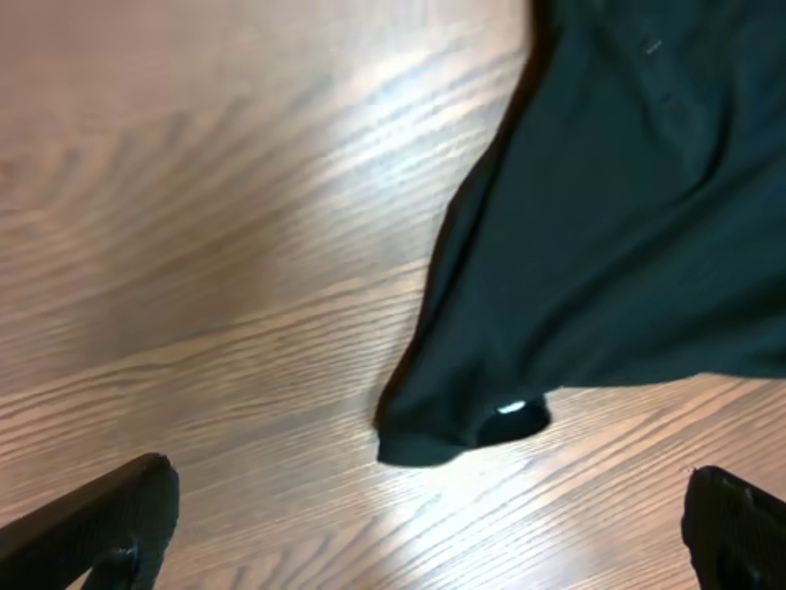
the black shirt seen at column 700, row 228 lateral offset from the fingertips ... Right by 18 centimetres.
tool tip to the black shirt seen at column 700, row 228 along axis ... 28 centimetres.
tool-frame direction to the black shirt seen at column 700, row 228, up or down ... Down.
